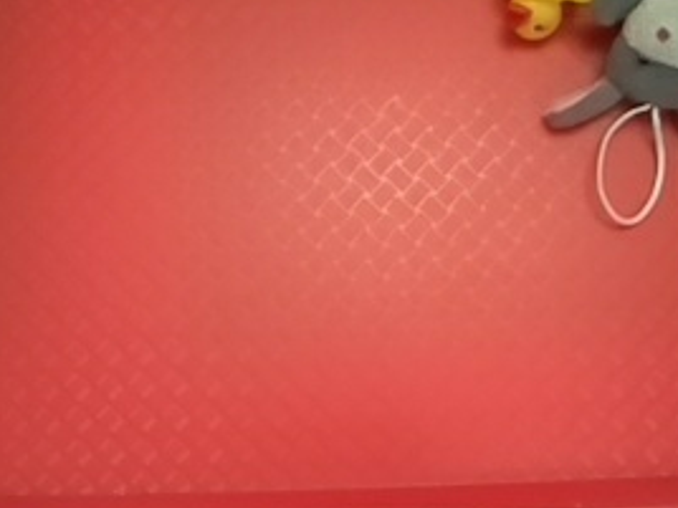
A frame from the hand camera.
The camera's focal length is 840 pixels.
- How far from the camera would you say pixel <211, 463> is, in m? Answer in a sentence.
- The camera sees pixel <211, 463> at a depth of 0.282 m.
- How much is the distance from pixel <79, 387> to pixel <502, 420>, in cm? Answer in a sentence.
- The straight-line distance between pixel <79, 387> and pixel <502, 420> is 14.5 cm.
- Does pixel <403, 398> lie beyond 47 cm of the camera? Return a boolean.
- false
